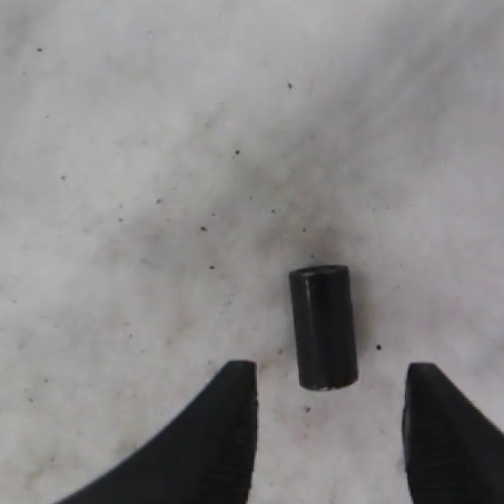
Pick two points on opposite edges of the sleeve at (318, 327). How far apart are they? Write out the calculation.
True size: about 1.7 cm
Edges: (294, 330), (352, 325)
Size in the image = sqrt((352 - 294)^2 + (330 - 325)^2) = 58 px
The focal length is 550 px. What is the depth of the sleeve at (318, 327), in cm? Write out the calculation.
Distance = focal length * true size / size in the image = 550 * 1.7 / 58 = 16.1 cm
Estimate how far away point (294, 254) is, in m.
0.17
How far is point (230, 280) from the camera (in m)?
0.17
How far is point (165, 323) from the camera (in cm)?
16.9
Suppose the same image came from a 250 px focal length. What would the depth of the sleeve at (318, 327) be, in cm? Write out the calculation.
Distance = focal length * true size / size in the image = 250 * 1.7 / 58 = 7.3 cm
